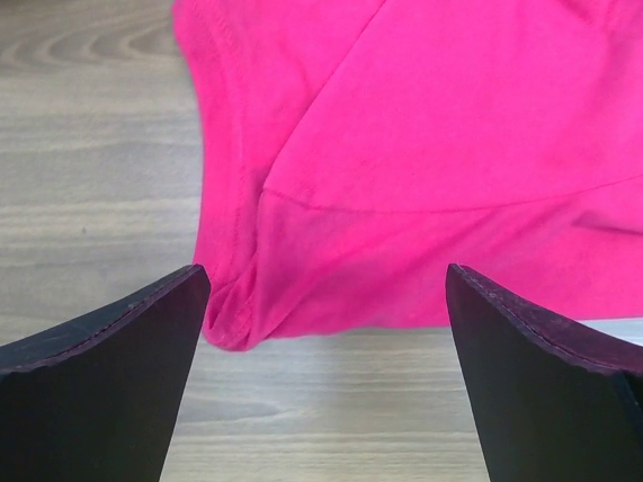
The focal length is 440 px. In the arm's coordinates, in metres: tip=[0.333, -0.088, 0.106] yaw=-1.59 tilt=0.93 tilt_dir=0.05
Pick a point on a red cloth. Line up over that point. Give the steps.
Red cloth: pixel (416, 112)
Spot straight below the gripper: (347, 262)
Gap right in the image ≈ 0.037 m
Gap up in the image ≈ 0.079 m
Image right, in the arm's axes = (cos(yaw), sin(yaw)) = (cos(-1.59), sin(-1.59)) = (-0.019, -1.000)
Image up, in the arm's axes = (-sin(yaw), cos(yaw)) = (1.000, -0.019)
Move = gap right × image right + gap up × image up = 0.037 × (-0.019, -1.000) + 0.079 × (1.000, -0.019) = (0.078, -0.039) m
Goal = tip + move = (0.333, -0.088) + (0.078, -0.039) = (0.411, -0.127) m
Length of the move = √(0.078² + (-0.039)²) = 0.087 m
Lined up before the move (within 0.02 m)? 0.087 ≥ 0.02, so no
